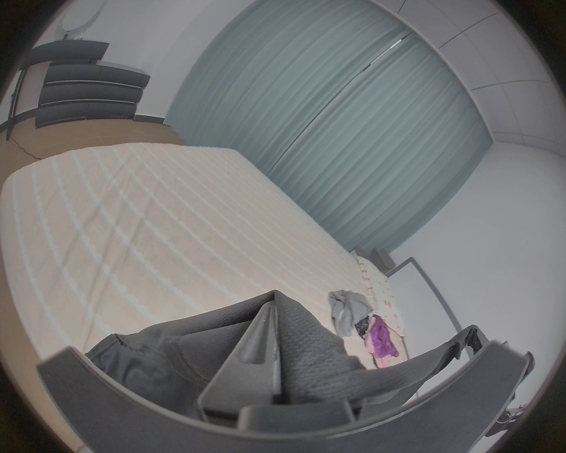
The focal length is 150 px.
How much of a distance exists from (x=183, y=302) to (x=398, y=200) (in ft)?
6.169

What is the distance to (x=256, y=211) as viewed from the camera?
28.80 inches

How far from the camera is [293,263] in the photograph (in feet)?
2.103

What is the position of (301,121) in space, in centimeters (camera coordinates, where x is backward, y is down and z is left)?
(-127.3, -99.9, -18.1)

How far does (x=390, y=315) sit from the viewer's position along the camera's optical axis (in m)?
0.821

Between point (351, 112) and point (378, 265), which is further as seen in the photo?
point (378, 265)

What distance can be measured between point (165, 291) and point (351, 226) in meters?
1.691

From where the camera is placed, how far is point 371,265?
1262 mm

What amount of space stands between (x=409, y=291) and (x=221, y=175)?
1.720m

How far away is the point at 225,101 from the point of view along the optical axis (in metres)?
1.299

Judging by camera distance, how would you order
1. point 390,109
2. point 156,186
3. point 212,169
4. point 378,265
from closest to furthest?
point 156,186 → point 212,169 → point 390,109 → point 378,265

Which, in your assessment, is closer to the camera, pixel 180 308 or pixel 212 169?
pixel 180 308

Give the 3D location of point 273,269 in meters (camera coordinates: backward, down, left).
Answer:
(-0.527, 0.152, 0.033)

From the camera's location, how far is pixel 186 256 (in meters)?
0.336

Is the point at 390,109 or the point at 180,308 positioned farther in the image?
the point at 390,109

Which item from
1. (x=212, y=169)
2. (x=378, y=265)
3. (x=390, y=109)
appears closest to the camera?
(x=212, y=169)

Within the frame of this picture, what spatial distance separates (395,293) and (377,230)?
717mm

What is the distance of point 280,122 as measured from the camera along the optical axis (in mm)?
1313

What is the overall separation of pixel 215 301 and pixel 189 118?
6.930 ft

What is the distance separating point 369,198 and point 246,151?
1.390 metres

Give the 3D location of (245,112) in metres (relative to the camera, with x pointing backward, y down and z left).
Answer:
(-1.321, -1.172, 0.377)

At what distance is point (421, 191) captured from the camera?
4.196ft

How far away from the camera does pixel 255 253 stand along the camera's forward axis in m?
0.523
